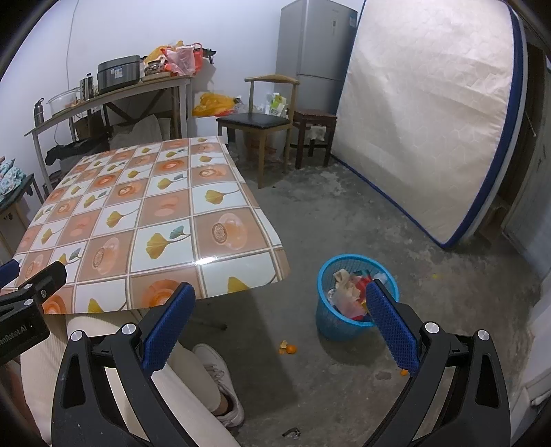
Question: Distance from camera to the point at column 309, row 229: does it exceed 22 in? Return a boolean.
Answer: True

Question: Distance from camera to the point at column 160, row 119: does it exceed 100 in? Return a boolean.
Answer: False

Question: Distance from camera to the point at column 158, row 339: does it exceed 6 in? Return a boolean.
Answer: False

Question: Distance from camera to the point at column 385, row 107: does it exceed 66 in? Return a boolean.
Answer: False

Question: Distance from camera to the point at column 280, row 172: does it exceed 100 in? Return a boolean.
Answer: False

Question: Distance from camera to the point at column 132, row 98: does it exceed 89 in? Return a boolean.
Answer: False

